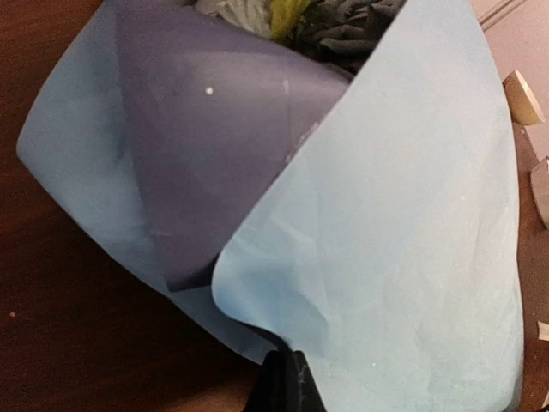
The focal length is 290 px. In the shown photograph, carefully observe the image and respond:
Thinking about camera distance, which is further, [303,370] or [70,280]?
[70,280]

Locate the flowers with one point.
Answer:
(296, 17)

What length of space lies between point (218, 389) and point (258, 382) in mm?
57

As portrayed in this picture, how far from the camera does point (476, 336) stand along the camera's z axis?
0.193 metres

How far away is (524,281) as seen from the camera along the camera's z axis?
276 mm

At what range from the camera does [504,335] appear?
0.218 metres

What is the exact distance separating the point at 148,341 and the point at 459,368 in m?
0.219

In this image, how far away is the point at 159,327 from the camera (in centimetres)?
11.1

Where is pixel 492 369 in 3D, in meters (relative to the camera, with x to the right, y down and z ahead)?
(0.202, 0.148, 0.198)

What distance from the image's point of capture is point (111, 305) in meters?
0.105

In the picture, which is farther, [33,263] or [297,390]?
[33,263]

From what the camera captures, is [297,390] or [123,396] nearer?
[297,390]

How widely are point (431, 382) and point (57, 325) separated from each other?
0.728 ft

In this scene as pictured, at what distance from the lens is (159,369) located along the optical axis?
0.106 metres

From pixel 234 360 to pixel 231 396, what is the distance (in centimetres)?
1.8

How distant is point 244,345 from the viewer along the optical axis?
0.121 m

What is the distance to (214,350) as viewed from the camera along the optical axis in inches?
4.68

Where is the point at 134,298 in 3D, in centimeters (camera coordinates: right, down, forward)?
(-6.4, 3.6, 11.1)
